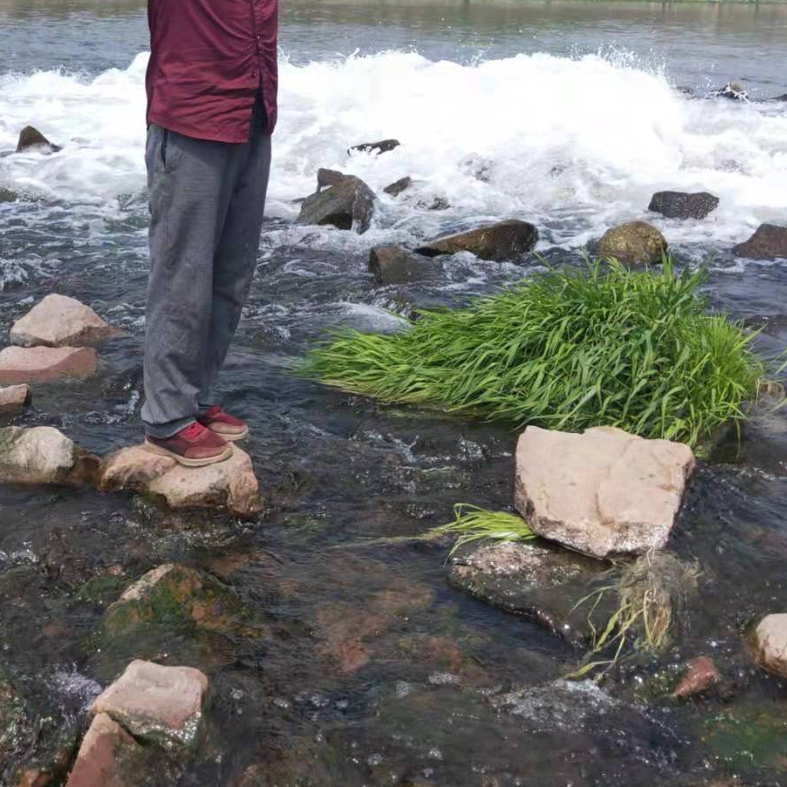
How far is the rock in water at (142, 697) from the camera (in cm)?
240.8
